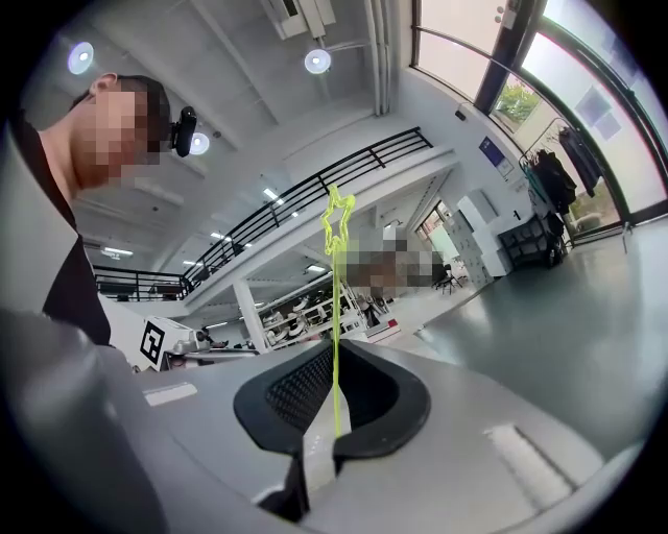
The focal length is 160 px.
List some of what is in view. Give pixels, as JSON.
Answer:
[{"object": "star stick", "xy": [336, 314]}]

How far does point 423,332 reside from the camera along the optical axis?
2.441 meters

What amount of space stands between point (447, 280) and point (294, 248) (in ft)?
15.637

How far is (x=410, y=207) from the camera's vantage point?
15.027 ft

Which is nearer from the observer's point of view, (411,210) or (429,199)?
(429,199)

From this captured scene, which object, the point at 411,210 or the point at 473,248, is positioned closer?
the point at 473,248

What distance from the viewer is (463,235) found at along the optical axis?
115.66 inches

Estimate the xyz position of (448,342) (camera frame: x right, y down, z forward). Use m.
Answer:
(1.466, 1.046, 1.686)

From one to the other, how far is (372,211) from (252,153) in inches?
151.21

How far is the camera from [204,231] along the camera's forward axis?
5.393 meters

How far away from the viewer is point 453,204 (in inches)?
129.58

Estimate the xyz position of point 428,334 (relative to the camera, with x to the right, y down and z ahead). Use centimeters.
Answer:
(151.7, 117.8, 226.0)

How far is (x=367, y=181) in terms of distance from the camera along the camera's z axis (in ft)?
8.782

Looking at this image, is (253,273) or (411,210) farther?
(411,210)

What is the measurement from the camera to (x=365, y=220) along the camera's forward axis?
4027 mm

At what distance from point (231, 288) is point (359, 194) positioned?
3.557 metres

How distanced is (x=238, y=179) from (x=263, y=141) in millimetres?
1347

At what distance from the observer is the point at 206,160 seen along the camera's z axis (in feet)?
11.611
